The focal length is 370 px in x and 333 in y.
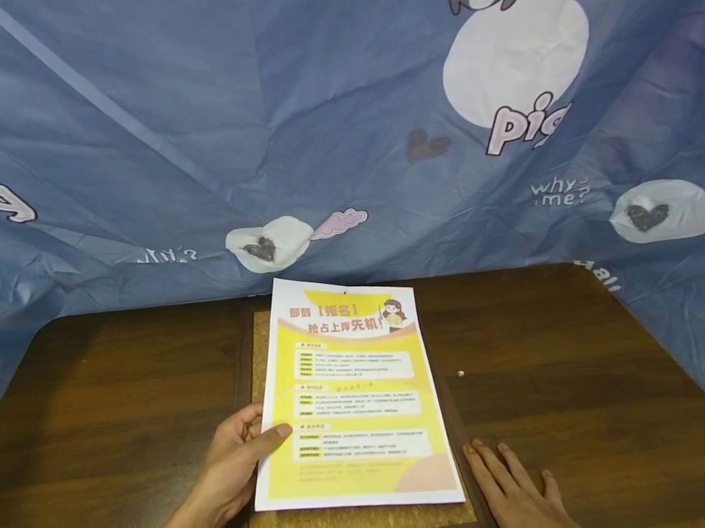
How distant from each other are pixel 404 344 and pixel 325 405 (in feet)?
0.456

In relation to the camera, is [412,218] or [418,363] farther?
[412,218]

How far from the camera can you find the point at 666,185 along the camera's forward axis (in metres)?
0.499

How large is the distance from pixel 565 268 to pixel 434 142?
0.460 meters

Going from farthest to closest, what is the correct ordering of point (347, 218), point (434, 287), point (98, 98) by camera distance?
point (434, 287) → point (347, 218) → point (98, 98)

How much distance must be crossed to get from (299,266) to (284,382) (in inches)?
8.90

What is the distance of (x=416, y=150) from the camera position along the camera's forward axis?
0.471m

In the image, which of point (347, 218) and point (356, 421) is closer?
point (356, 421)

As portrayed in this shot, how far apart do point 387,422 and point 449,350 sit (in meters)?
0.198

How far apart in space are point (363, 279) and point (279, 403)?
0.290 m

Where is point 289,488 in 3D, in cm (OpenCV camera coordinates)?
(-6.3, 25.0, 36.7)

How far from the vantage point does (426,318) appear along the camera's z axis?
0.638 meters

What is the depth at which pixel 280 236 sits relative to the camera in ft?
1.569

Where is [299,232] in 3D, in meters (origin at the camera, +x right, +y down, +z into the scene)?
(-0.071, -0.047, 0.488)

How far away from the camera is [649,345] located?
616 millimetres

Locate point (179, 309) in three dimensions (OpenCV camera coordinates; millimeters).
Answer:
(-304, 89, 631)

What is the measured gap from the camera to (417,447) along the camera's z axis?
0.414 meters

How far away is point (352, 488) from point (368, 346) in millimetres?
180

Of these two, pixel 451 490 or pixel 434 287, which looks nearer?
pixel 451 490

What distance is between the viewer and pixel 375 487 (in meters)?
0.376

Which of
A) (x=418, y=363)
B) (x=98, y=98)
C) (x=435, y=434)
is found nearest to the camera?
(x=98, y=98)

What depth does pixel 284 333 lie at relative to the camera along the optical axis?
18.75 inches

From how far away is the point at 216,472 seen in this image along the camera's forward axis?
341 millimetres
